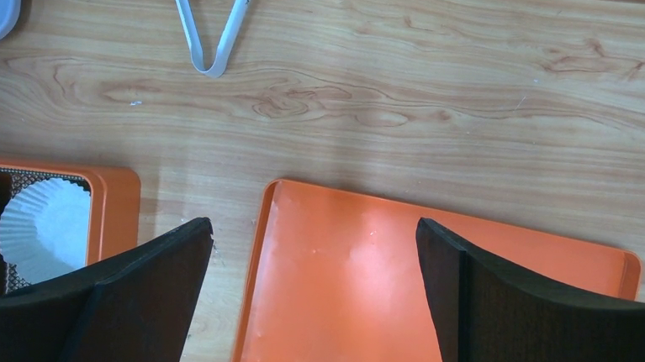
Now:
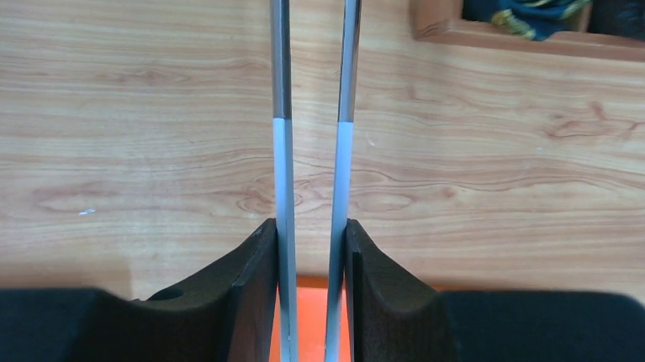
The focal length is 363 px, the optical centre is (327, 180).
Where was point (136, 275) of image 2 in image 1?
[165, 162]
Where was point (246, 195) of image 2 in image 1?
[261, 100]
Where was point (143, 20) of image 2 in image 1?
out of view
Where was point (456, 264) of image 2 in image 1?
[453, 189]
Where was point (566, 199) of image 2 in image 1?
[569, 134]
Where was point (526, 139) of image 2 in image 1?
[521, 71]
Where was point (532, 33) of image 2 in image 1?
out of view
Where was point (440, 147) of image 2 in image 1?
[434, 71]
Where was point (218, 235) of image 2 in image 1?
[234, 134]
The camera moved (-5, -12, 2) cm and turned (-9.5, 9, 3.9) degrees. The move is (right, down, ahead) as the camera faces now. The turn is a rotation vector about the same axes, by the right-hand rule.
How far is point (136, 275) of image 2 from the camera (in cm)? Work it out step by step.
Same point in image 1: (165, 162)
Lens distortion: small
Without the rotation = (165, 162) rotated by (9.5, -9, -3.9) degrees = (83, 111)
Disparity in y = 111 - 275 = -164 px
Pixels from centre = 111 - 180 = -69 px
Depth = (focal length · move down - pixels from centre · move ahead) / disparity = (363 · (-12) - (-69) · 2) / (-164) = (-4356 - (-138)) / (-164) = -4218 / (-164) = 25.7 cm
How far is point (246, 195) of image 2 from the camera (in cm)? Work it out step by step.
Same point in image 1: (261, 100)
Lens distortion: small
Without the rotation = (261, 100) rotated by (9.5, -9, -3.9) degrees = (186, 36)
Disparity in y = 36 - 195 = -159 px
Pixels from centre = 36 - 180 = -144 px
Depth = (focal length · move down - pixels from centre · move ahead) / disparity = (363 · (-12) - (-144) · 2) / (-159) = (-4356 - (-288)) / (-159) = -4068 / (-159) = 25.6 cm
